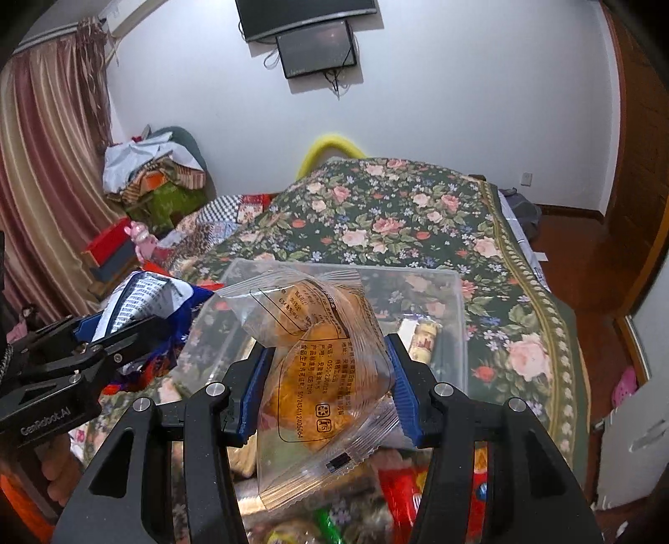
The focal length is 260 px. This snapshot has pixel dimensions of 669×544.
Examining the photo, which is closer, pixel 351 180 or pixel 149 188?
pixel 351 180

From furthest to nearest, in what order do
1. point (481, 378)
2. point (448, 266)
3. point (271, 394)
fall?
point (448, 266) > point (481, 378) > point (271, 394)

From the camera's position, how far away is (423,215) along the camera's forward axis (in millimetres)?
520

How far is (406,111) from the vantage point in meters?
1.165

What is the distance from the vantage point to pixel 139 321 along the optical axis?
0.112m

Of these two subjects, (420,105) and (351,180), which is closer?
(351,180)

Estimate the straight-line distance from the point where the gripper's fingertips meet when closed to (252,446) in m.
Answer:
0.105

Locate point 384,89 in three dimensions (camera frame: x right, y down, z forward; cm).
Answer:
(31.0, -101.3, 110.1)

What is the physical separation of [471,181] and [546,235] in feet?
3.774

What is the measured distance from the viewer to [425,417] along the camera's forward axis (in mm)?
65

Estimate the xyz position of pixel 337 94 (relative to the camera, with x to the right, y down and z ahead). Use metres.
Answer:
(0.059, -1.010, 1.166)

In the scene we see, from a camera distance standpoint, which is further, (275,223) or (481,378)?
(275,223)

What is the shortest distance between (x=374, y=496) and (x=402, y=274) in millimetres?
208

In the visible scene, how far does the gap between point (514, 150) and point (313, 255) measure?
5.035 feet

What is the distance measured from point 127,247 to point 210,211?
44.4cm

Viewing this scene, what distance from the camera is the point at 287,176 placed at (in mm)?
1569

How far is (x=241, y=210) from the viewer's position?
39.85 inches

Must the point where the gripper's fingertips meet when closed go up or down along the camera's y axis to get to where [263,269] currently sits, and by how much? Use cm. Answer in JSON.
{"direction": "up", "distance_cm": 4.6}

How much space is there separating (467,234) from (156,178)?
163.9 cm

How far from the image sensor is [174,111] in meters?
1.294

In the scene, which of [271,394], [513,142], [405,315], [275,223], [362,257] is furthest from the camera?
[513,142]

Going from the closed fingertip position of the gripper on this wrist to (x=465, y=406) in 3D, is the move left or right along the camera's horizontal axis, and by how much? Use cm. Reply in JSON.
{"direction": "right", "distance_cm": 4.1}

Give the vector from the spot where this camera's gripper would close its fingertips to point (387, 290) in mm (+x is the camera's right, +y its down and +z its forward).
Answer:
(61, -24, 130)

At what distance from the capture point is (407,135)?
1263mm

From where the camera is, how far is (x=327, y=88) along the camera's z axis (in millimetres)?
1150

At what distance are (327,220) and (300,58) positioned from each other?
1.113 metres

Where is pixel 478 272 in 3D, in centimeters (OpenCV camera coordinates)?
(24.6, -0.9, 37.0)
